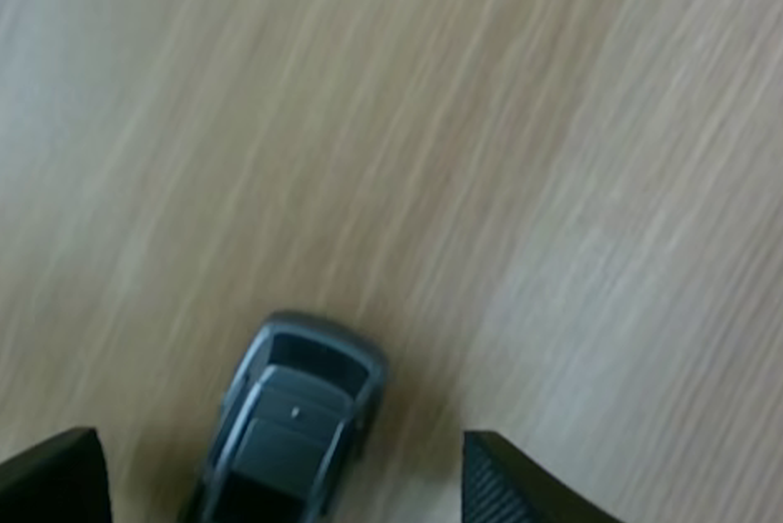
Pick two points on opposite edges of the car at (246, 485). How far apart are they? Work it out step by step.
True size ≈ 2.4 cm
Opposite edges: (201, 468), (329, 519)
Size in the image = √((329 - 201)² + (519 - 468)²) = 138 px
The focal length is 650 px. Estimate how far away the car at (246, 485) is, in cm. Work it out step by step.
Depth = focal length · true size / size in the image = 650 · 2.4 / 138 = 11.3 cm
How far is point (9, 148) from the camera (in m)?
0.120
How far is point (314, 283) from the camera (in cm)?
12.6
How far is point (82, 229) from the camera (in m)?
0.122
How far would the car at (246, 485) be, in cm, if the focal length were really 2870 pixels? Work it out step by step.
Depth = focal length · true size / size in the image = 2870 · 2.4 / 138 = 49.9 cm
